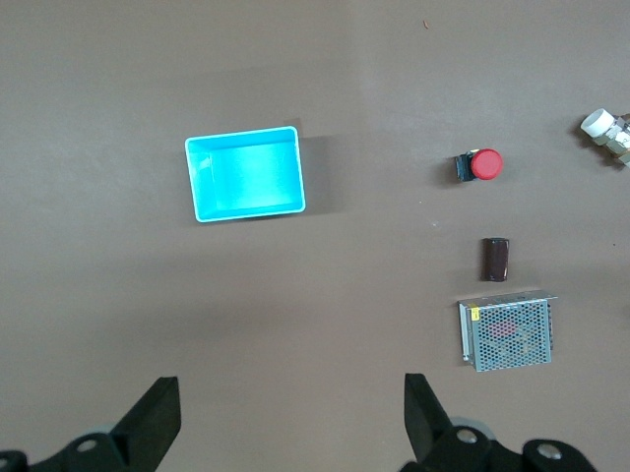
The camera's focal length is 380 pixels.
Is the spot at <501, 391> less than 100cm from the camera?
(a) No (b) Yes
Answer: b
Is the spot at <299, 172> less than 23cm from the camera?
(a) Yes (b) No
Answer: b
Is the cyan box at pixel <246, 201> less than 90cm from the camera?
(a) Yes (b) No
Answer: a
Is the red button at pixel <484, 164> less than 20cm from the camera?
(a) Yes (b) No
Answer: b
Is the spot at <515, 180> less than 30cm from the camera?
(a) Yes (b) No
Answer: b
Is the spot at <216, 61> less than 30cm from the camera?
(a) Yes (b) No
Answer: b
